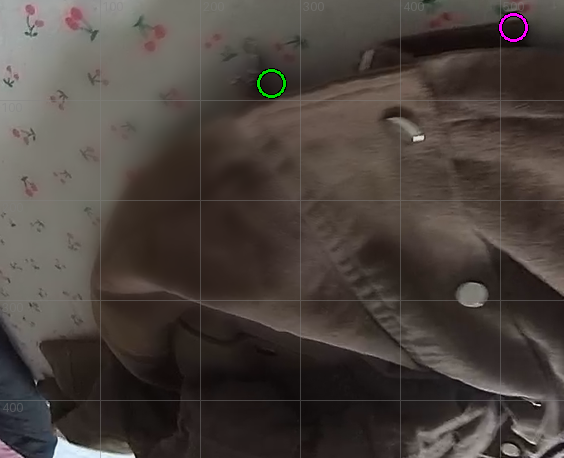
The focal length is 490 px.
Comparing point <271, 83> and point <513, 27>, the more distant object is point <271, 83>.
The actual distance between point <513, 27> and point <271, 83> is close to 10 cm.
